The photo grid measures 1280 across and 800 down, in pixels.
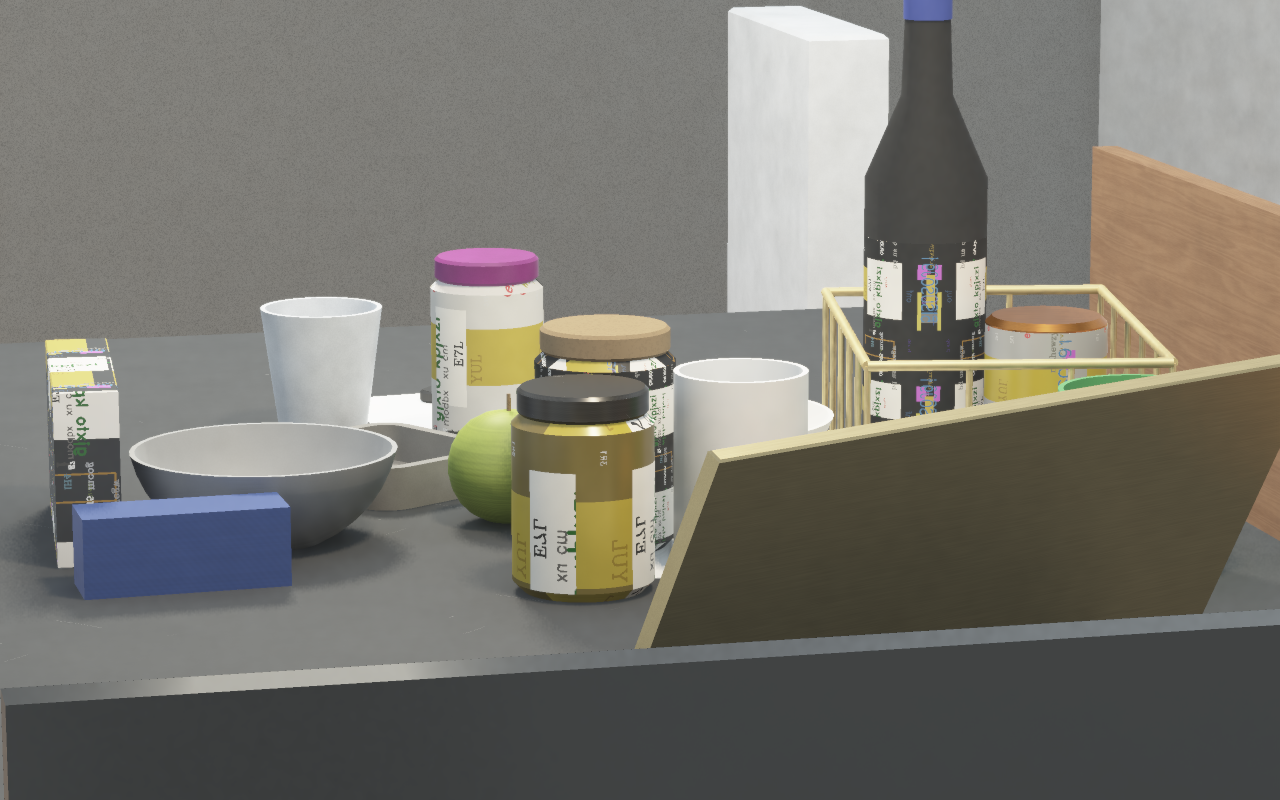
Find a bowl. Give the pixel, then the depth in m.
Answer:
[272, 455], 2.361 m

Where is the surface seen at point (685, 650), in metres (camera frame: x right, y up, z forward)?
(0.014, -0.080, 1.258)

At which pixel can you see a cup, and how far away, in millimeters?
(322,358), 2539 millimeters

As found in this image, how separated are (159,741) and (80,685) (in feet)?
0.104

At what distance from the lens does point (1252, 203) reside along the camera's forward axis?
2.803m

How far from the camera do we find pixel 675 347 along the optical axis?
114.49 inches

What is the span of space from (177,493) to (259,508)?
80 mm

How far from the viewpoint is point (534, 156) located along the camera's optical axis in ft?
19.179

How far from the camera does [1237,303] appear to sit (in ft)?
9.281

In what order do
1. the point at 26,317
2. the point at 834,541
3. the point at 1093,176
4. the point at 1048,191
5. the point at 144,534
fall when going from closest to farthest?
the point at 834,541
the point at 144,534
the point at 1093,176
the point at 26,317
the point at 1048,191

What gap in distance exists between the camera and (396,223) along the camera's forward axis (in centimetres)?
575.4

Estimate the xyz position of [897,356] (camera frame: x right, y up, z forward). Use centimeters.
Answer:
(15.8, 2.7, 242.9)

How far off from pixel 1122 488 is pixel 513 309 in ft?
2.674

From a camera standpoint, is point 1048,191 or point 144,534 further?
point 1048,191

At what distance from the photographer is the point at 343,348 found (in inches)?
100.01

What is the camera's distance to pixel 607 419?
2127mm

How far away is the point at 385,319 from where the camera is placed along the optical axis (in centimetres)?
577.1

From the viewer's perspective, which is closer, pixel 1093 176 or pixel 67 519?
pixel 67 519

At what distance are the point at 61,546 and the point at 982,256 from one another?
600 millimetres
